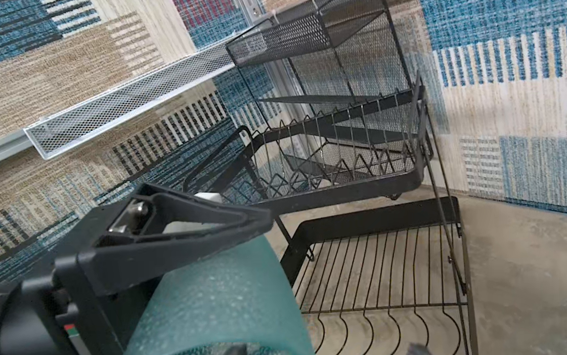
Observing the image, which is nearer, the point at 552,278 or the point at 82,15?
the point at 552,278

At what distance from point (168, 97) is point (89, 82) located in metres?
0.154

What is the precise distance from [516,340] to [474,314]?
0.051 metres

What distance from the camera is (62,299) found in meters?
0.160

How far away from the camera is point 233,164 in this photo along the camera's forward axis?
492 millimetres

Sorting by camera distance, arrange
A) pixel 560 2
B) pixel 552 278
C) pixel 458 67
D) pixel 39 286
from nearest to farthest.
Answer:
pixel 39 286 < pixel 560 2 < pixel 552 278 < pixel 458 67

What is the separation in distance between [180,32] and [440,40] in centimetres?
53.9

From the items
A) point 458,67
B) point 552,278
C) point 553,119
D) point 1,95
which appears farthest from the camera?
point 1,95

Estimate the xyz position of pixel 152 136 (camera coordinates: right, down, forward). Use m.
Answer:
(-0.271, -0.081, 0.765)

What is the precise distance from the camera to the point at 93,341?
0.533 feet

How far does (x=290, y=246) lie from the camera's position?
596 millimetres

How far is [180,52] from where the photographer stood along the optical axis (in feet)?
2.533

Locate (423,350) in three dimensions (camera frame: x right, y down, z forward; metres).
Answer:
(0.038, 0.043, 0.088)

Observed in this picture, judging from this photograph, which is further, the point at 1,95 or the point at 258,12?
the point at 258,12

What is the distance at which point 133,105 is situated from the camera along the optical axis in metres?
0.684

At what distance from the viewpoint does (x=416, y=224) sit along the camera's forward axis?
1.818 ft

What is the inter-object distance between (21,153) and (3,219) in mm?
109

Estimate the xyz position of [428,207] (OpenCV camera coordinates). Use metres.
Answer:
(0.237, 0.045, 0.531)

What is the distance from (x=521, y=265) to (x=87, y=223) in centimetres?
49.6

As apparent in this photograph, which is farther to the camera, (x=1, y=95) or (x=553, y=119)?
(x=1, y=95)

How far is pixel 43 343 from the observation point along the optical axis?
0.174 metres

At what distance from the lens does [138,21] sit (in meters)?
0.723

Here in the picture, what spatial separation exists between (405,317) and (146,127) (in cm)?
60.8
